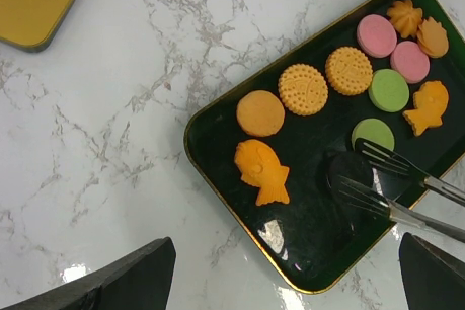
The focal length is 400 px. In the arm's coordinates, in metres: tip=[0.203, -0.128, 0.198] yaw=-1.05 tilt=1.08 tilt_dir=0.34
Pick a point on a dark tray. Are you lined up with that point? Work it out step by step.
Dark tray: pixel (304, 227)
Going straight down, the gripper lands at: (215, 257)
Gap right in the picture ≈ 0.079 m
Gap up in the picture ≈ 0.026 m
Picture right, in the arm's axes = (cos(yaw), sin(yaw)) = (cos(-1.05), sin(-1.05)) = (0.498, -0.867)
Picture up, in the arm's axes = (-sin(yaw), cos(yaw)) = (0.867, 0.498)
Move = gap right × picture right + gap up × picture up = 0.079 × (0.498, -0.867) + 0.026 × (0.867, 0.498) = (0.062, -0.056) m
Goal = tip + move = (0.203, -0.128) + (0.062, -0.056) = (0.265, -0.184) m
Length of the move = √(0.062² + (-0.056)²) = 0.084 m
Lined up (within 0.02 m)? 0.084 ≥ 0.02, so no
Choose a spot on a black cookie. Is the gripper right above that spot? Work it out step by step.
Black cookie: pixel (349, 169)
Going straight down, the gripper lands at: (215, 257)
Gap right in the picture ≈ 0.123 m
Gap up in the picture ≈ 0.082 m
Picture right, in the arm's axes = (cos(yaw), sin(yaw)) = (cos(-1.05), sin(-1.05)) = (0.498, -0.867)
Picture up, in the arm's axes = (-sin(yaw), cos(yaw)) = (0.867, 0.498)
Move = gap right × picture right + gap up × picture up = 0.123 × (0.498, -0.867) + 0.082 × (0.867, 0.498) = (0.132, -0.066) m
Goal = tip + move = (0.203, -0.128) + (0.132, -0.066) = (0.335, -0.194) m
Length of the move = √(0.132² + (-0.066)²) = 0.148 m
Lined up (within 0.02 m)? 0.148 ≥ 0.02, so no
